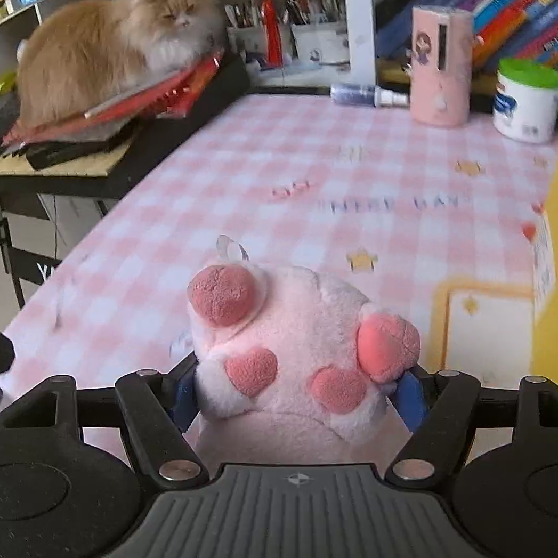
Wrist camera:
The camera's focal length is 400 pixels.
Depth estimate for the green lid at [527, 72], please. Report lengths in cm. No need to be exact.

Close to 41 cm.

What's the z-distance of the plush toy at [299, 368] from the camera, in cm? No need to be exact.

Looks like 10 cm.

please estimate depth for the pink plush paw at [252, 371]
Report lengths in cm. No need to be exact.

That's 10 cm.

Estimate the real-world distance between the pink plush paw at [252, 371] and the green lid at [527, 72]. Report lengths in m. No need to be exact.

That's roughly 0.52 m.

